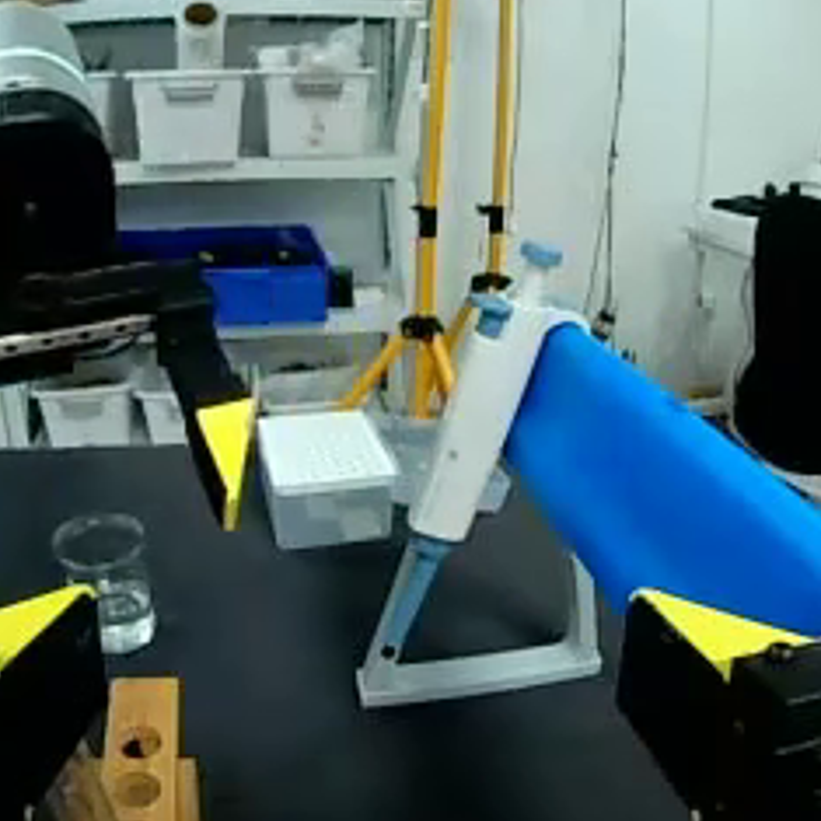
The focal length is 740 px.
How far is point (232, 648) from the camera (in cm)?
48.2
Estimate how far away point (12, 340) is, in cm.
25.5
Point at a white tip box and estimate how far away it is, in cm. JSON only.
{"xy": [326, 469], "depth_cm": 60.6}
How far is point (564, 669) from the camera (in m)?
0.446
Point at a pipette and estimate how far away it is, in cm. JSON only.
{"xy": [480, 417], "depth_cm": 32.2}
